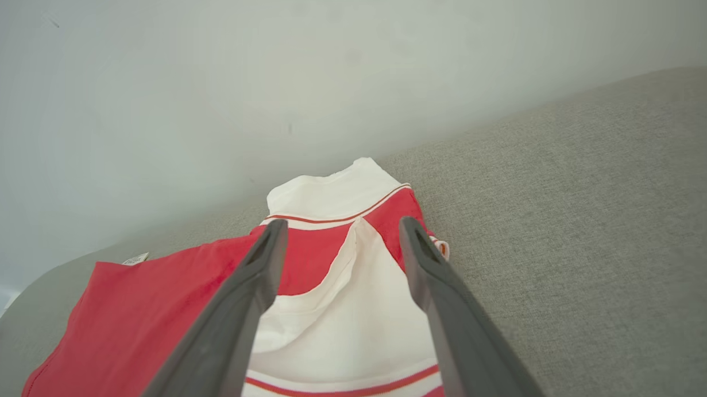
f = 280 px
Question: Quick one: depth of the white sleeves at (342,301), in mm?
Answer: 188 millimetres

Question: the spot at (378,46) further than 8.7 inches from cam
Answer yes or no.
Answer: yes

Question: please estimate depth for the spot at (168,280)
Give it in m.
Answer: 0.286 metres

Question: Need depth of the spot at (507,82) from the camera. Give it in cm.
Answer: 39.0 centimetres

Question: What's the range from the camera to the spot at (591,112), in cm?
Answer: 24.5 centimetres

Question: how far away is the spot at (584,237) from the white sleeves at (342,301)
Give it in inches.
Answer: 6.2 inches

